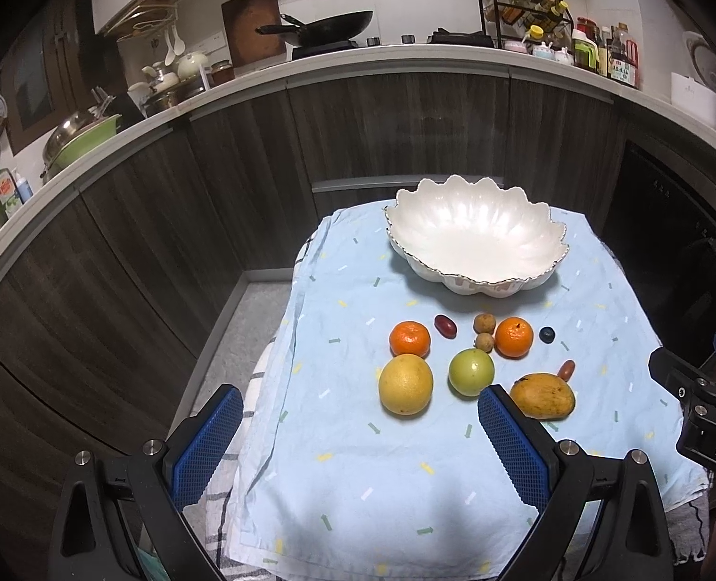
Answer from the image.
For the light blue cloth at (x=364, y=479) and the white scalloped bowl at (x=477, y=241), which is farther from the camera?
white scalloped bowl
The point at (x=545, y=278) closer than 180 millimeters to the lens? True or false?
False
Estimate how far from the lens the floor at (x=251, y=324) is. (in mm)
1056
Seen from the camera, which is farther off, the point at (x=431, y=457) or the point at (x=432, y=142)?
point at (x=432, y=142)
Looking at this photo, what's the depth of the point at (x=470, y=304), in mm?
364
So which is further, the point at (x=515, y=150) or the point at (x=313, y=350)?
point at (x=515, y=150)
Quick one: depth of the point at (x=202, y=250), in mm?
882
